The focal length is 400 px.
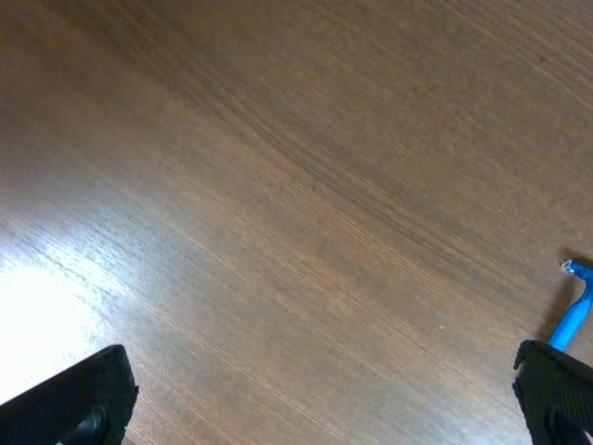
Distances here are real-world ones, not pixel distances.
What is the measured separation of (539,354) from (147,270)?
34.7cm

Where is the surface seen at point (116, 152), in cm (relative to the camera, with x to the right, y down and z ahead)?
(-16.1, -6.3, 37.4)

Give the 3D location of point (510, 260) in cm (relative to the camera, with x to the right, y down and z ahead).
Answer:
(17.4, 3.1, 31.1)

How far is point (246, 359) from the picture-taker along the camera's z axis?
1.184ft

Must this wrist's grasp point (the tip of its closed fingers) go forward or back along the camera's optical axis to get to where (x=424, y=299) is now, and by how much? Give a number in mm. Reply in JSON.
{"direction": "forward", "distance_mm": 231}

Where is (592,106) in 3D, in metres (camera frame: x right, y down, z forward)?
(0.232, -0.091, 0.293)

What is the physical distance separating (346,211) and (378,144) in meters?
0.062

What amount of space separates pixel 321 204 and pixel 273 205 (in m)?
0.042

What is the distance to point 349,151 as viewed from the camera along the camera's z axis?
0.332 metres

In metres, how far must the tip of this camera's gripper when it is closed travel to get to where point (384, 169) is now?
0.254

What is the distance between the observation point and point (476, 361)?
32.0 centimetres

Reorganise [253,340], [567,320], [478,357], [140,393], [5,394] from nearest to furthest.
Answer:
[567,320], [478,357], [253,340], [140,393], [5,394]

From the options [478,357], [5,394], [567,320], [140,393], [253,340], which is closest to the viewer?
[567,320]

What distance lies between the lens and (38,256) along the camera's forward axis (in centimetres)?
39.7

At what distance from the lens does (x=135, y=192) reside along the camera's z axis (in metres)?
0.373

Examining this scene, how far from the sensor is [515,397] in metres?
0.315

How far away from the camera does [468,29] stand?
0.309m

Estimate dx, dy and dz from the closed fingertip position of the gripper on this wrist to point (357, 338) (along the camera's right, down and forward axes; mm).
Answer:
(46, 65, 244)

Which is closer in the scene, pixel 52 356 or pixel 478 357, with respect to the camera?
pixel 478 357

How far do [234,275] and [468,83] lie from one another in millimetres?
254

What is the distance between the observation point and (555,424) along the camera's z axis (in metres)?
0.078

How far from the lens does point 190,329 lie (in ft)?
1.214

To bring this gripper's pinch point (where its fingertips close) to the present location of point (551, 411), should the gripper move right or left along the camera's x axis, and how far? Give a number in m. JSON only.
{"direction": "right", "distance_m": 0.045}

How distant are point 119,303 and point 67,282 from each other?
55mm

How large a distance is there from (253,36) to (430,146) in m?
0.176

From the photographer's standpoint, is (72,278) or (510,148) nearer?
(510,148)

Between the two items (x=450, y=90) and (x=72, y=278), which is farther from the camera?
(x=72, y=278)
